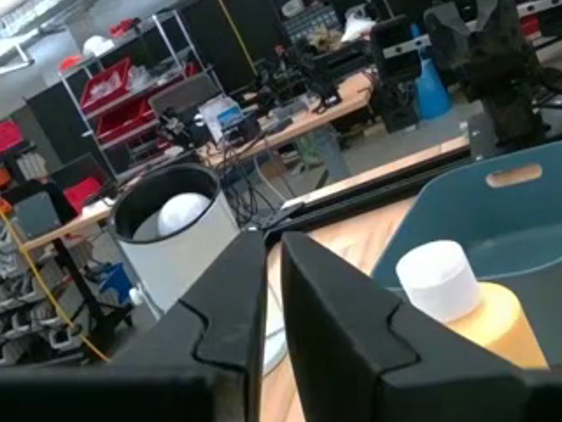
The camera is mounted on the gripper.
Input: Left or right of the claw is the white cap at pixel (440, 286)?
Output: Right, I think.
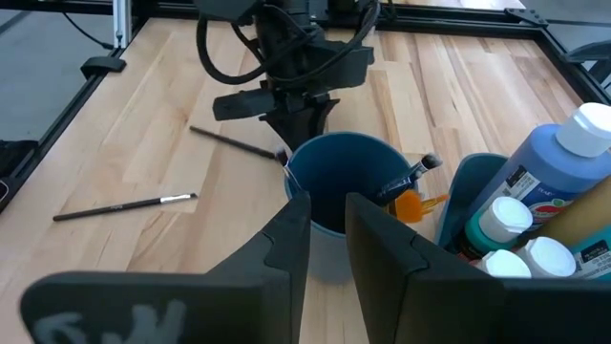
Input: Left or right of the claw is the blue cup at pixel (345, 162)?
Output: Right, I think.
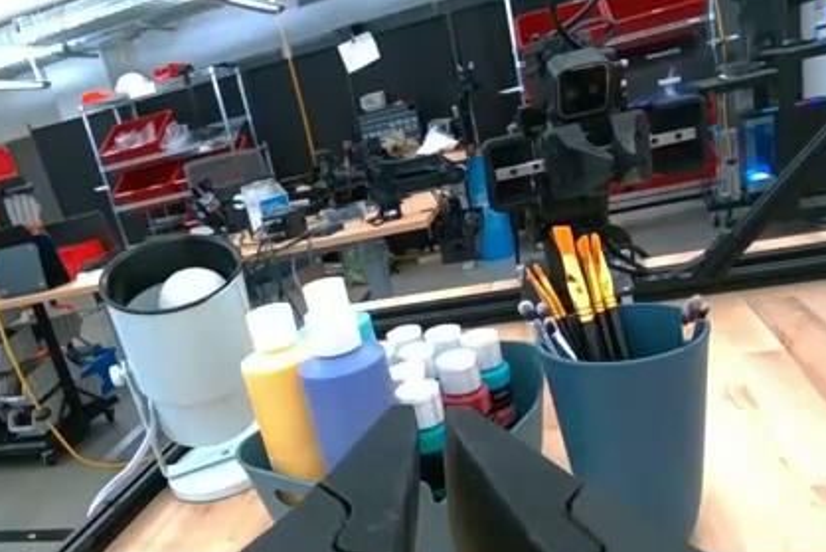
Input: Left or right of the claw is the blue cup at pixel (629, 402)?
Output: Right, I think.
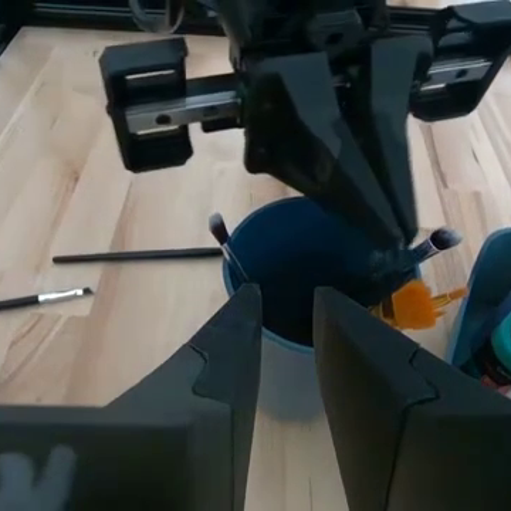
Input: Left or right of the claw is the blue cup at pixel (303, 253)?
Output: Right, I think.
